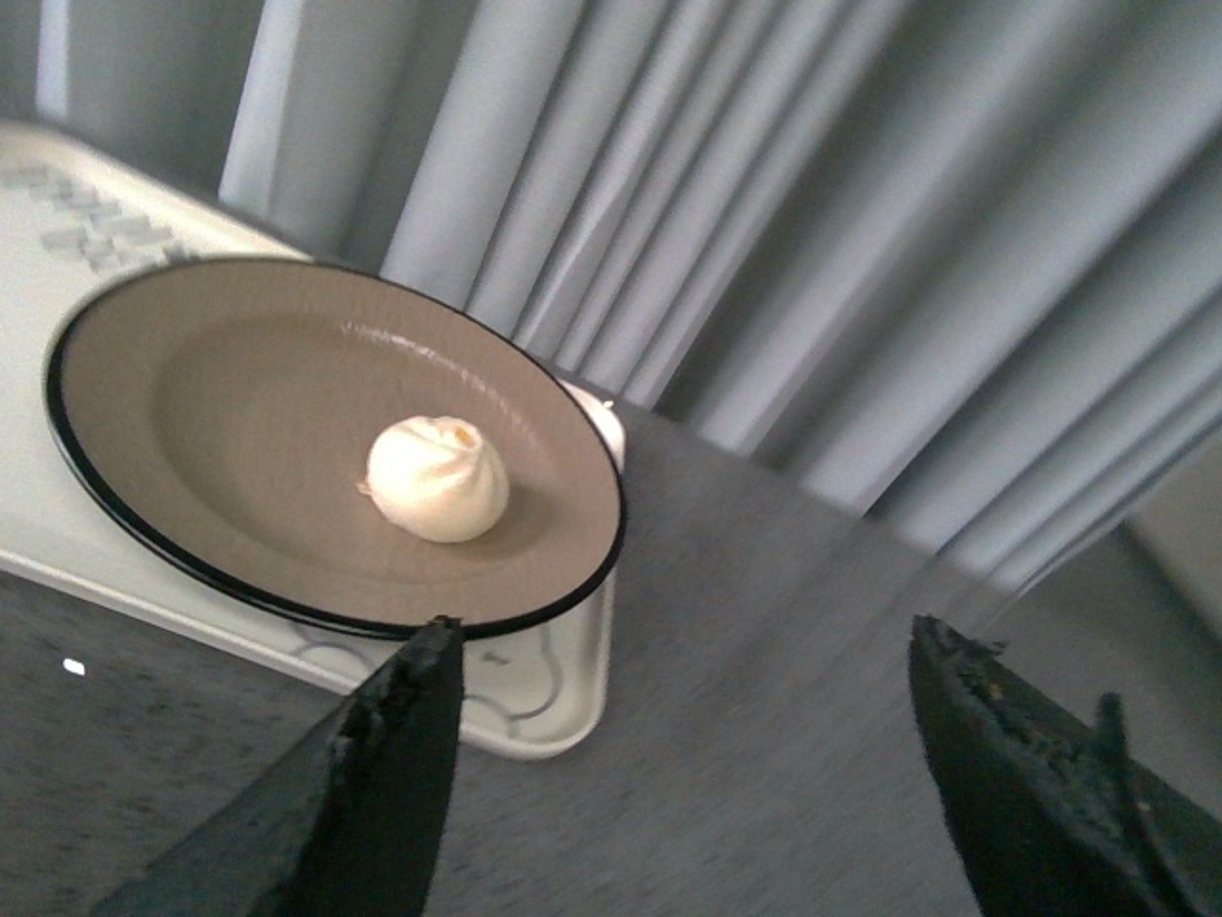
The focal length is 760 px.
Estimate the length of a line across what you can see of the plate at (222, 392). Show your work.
Physical span ≈ 22.1 cm
Edge pixels: (53, 354), (620, 543)
Span in pixels = √((620 - 53)² + (543 - 354)²) = 598 px
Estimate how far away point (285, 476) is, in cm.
31.0
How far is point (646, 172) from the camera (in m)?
0.458
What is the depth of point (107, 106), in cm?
45.3
